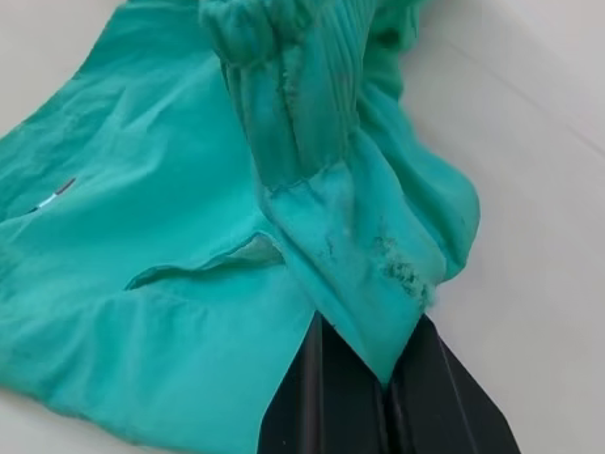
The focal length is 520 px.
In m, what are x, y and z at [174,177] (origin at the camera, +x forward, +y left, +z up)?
(0.233, 0.057, 0.022)

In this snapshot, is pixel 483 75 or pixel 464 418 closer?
pixel 464 418

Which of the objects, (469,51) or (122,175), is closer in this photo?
(122,175)

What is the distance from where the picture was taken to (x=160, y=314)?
0.198 meters

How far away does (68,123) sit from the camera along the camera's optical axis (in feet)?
0.827

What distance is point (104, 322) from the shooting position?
19.5 centimetres

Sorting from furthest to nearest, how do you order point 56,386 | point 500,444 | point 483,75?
point 483,75 → point 56,386 → point 500,444

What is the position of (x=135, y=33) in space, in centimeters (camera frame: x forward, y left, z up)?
(28.2, 8.9, 10.3)

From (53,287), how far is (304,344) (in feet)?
0.555

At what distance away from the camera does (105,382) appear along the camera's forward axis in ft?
0.608

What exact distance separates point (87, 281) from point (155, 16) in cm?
15.6

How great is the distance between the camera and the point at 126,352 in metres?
0.190

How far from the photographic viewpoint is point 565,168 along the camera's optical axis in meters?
0.339

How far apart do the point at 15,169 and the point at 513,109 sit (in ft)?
1.002

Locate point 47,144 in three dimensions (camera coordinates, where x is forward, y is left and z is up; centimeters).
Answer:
(24.6, 12.0, 3.9)

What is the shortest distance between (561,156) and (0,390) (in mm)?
349

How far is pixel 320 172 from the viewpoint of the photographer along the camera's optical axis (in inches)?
3.15

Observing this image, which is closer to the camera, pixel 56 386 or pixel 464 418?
pixel 464 418

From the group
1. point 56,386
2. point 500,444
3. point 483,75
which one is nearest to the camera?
point 500,444

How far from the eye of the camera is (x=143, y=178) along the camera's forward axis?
0.229 meters

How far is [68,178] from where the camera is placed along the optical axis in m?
0.237

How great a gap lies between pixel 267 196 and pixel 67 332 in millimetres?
148

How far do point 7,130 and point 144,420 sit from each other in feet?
0.640
